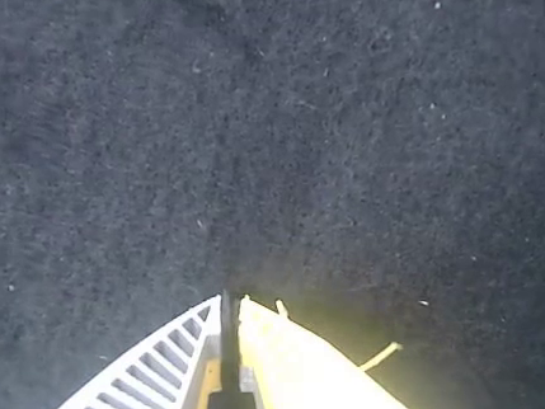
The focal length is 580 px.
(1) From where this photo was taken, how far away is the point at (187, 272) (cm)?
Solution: 12.6
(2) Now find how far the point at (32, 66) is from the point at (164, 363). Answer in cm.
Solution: 7.6
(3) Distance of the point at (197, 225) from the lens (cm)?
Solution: 12.6
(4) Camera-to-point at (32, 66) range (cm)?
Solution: 13.3
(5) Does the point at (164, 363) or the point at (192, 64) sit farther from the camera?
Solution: point at (192, 64)
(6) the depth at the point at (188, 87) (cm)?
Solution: 12.8
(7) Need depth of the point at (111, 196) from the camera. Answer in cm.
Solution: 12.9
